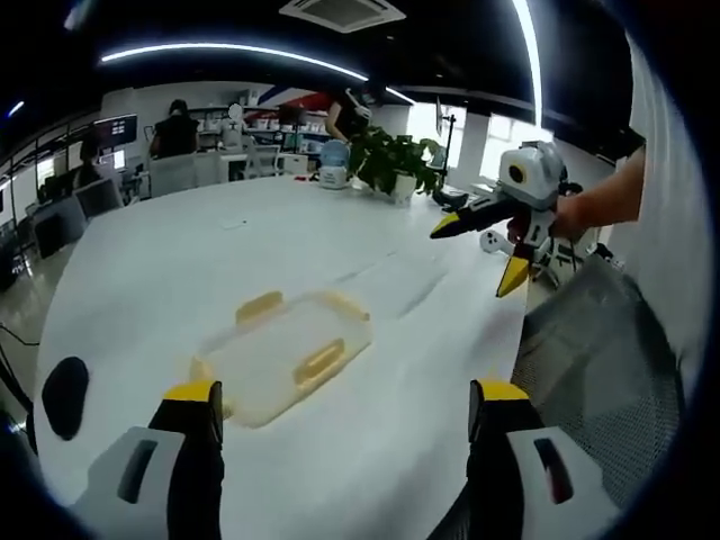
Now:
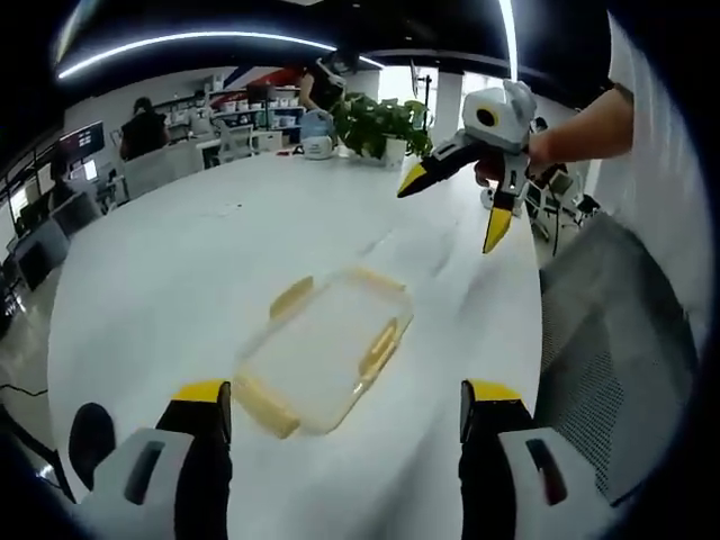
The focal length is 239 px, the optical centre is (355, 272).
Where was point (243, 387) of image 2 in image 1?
[197, 369]
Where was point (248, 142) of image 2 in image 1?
[273, 162]
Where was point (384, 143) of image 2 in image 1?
[394, 179]
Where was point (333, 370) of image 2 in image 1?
[278, 377]
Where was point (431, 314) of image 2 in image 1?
[389, 345]
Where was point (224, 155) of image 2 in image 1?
[249, 171]
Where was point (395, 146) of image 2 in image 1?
[405, 183]
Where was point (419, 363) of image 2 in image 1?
[360, 388]
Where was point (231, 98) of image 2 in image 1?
[264, 115]
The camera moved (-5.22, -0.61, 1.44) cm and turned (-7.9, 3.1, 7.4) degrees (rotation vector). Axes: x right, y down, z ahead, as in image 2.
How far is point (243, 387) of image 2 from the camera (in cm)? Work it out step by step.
Match in image 1: (197, 369)
Lens distortion: too large to triangulate
Estimated depth ≈ 16.6 cm
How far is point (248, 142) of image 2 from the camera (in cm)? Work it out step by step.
Match in image 1: (273, 162)
Lens distortion: too large to triangulate
Estimated depth ≈ 236.6 cm
